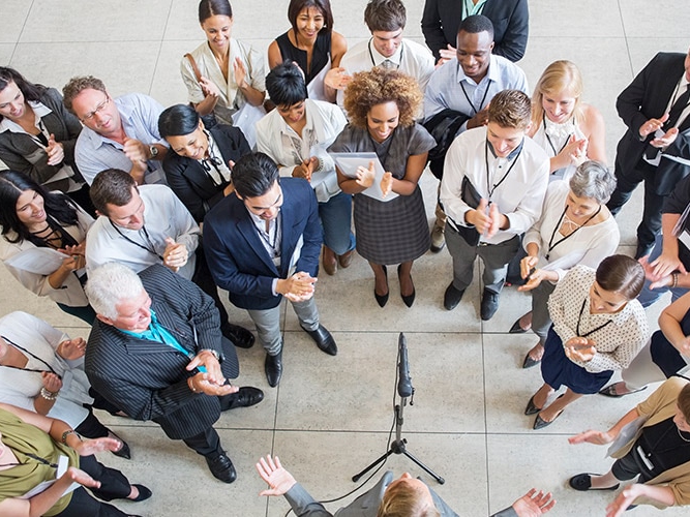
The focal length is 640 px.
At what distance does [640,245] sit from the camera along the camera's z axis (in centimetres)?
432

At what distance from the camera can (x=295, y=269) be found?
11.6ft

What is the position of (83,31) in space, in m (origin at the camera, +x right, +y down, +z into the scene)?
(-2.47, -2.14, 6.13)

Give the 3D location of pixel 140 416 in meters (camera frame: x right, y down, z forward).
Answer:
(-0.96, 0.74, 3.05)

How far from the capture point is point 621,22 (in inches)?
221

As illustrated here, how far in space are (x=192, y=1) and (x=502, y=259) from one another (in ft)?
13.7

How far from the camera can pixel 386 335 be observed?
4.24 m

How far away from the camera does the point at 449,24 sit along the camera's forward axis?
13.2 feet

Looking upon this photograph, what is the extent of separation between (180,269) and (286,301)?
1.11m

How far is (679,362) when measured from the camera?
3115 millimetres

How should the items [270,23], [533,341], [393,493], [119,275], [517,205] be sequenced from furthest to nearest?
[270,23]
[533,341]
[517,205]
[119,275]
[393,493]

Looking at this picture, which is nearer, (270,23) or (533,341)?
(533,341)

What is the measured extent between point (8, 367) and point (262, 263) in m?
1.27

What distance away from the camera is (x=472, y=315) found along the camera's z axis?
427 cm

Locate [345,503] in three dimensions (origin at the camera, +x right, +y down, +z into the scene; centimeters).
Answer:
(0, 139, 366)

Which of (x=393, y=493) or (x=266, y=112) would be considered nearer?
(x=393, y=493)

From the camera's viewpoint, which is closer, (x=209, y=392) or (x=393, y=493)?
(x=393, y=493)

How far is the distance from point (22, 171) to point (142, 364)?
1687mm

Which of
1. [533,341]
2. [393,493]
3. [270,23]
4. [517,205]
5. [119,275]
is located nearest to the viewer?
[393,493]

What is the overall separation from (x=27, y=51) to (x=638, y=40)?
5.51 m

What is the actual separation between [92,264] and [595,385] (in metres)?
2.62

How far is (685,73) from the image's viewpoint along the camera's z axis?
335 centimetres

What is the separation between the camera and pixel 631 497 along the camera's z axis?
2780mm
